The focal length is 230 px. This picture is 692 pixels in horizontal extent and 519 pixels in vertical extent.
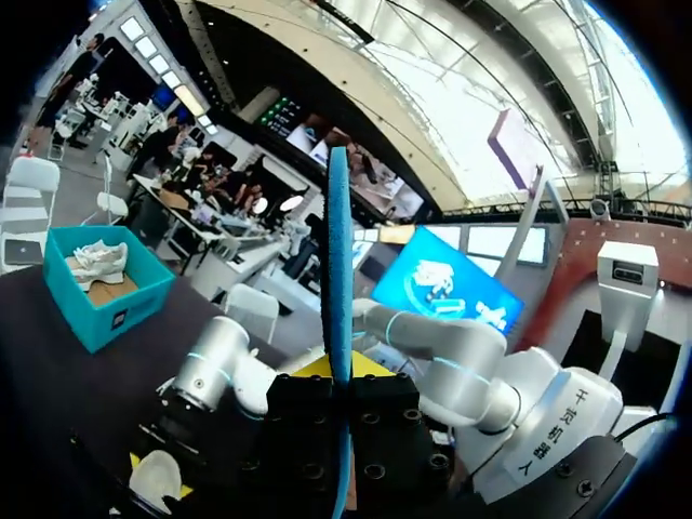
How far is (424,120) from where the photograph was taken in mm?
4202

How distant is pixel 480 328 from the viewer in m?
0.32

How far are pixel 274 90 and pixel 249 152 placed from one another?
6.527ft

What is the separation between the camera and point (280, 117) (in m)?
5.12

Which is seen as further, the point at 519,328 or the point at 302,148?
the point at 302,148

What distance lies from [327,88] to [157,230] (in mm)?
5151

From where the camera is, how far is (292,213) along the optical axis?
18.894 ft

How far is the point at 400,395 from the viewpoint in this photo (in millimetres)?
73

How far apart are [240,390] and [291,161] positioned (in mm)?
6179

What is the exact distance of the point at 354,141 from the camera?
5545 mm

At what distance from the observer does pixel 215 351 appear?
0.35m

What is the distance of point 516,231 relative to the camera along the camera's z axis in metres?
1.69

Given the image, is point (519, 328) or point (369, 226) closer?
point (519, 328)

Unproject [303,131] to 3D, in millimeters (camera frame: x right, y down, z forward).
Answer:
(-1093, -3553, 5299)

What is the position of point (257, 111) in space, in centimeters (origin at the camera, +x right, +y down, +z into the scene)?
(-237.9, -420.6, 495.2)

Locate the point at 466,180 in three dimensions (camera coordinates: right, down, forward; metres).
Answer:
(2.984, -2.067, 4.749)

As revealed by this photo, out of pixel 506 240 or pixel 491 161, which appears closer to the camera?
pixel 506 240

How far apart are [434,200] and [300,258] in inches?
172.08

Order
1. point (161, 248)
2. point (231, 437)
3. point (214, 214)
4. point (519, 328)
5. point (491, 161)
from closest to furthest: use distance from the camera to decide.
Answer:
point (231, 437) < point (161, 248) < point (519, 328) < point (214, 214) < point (491, 161)

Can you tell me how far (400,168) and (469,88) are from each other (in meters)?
3.08

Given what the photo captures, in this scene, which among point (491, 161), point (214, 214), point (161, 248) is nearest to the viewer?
point (161, 248)

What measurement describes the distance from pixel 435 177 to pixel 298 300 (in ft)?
16.53

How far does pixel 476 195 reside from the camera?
4.89m
